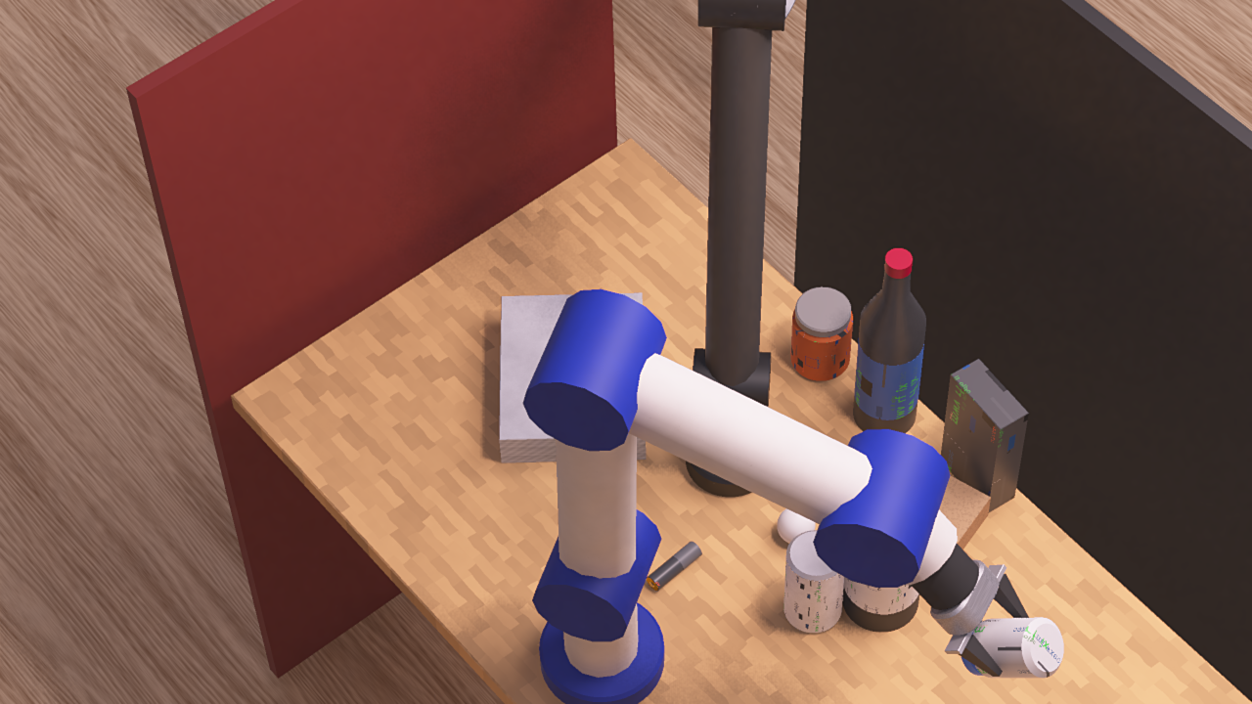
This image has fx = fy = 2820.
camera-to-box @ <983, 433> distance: 3.19 meters.
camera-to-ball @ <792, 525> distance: 3.24 meters.
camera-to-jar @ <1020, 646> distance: 2.82 meters.
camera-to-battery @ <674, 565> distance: 3.23 meters.
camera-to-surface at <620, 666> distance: 3.13 meters.
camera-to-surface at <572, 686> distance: 3.13 meters.
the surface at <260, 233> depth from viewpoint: 3.31 meters.
